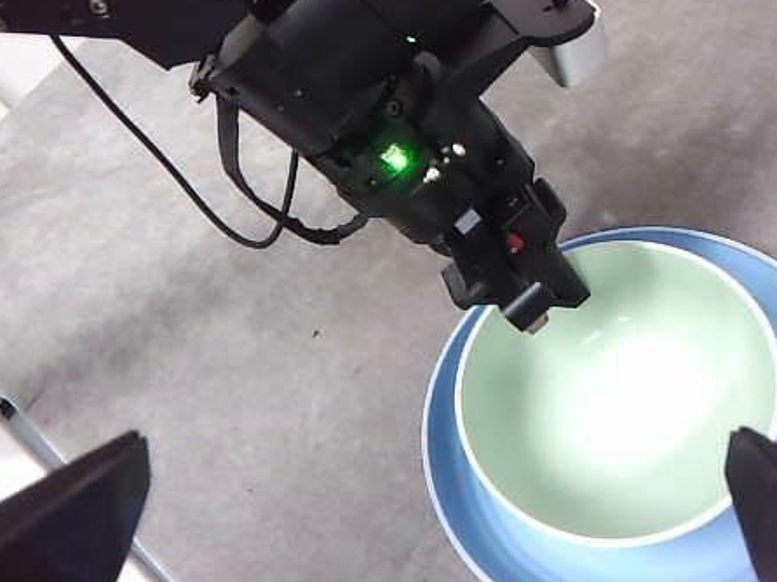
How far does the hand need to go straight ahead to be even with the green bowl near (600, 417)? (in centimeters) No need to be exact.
about 23 cm
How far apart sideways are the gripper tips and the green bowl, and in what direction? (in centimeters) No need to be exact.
8 cm right
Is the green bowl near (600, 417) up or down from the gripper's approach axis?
down
